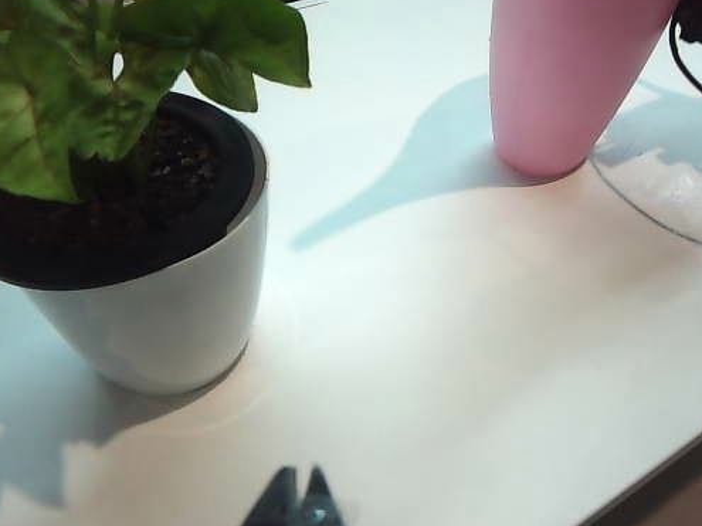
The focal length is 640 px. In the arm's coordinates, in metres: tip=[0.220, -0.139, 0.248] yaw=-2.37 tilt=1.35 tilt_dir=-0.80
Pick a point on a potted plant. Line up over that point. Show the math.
Potted plant: at (126, 220)
Spot straight below the gripper: below the image
Gap right in the image ≈ -0.096 m
Gap up in the image ≈ 0.168 m
Image right, in the arm's axes = (cos(yaw), sin(yaw)) = (cos(-2.37), sin(-2.37)) = (-0.717, -0.697)
Image up, in the arm's axes = (-sin(yaw), cos(yaw)) = (0.697, -0.717)
Move = gap right × image right + gap up × image up = -0.096 × (-0.717, -0.697) + 0.168 × (0.697, -0.717) = (0.186, -0.054) m
Goal = tip + move = (0.220, -0.139) + (0.186, -0.054) = (0.406, -0.193) m
Distance to move = √(0.186² + (-0.054)²) = 0.194 m
Lined up before moving (within 0.02 m)? 0.194 ≥ 0.02, so no
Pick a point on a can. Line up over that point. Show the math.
Can: at (579, 36)
Spot straight below the gripper: below the image
Gap right in the image ≈ 0.134 m
Gap up in the image ≈ 0.323 m
Image right, in the arm's axes = (cos(yaw), sin(yaw)) = (cos(-2.37), sin(-2.37)) = (-0.717, -0.697)
Image up, in the arm's axes = (-sin(yaw), cos(yaw)) = (0.697, -0.717)
Move = gap right × image right + gap up × image up = 0.134 × (-0.717, -0.697) + 0.323 × (0.697, -0.717) = (0.129, -0.325) m
Goal = tip + move = (0.220, -0.139) + (0.129, -0.325) = (0.349, -0.464) m
Distance to move = √(0.129² + (-0.325)²) = 0.350 m
Lined up before moving (within 0.02 m)? 0.350 ≥ 0.02, so no
